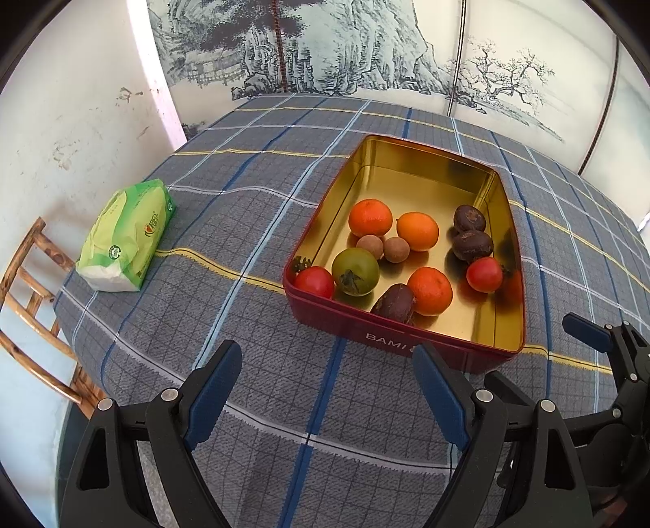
Operator: If the robot turned its wrist camera as little as possible so that the green tissue pack ended up dead centre, would it turn right or left?
Robot: Left.
Operator: If the green tissue pack were knocked straight sideways toward the closer of the photo's left and right edges, which edge would it head for, right or left?
Robot: Left.
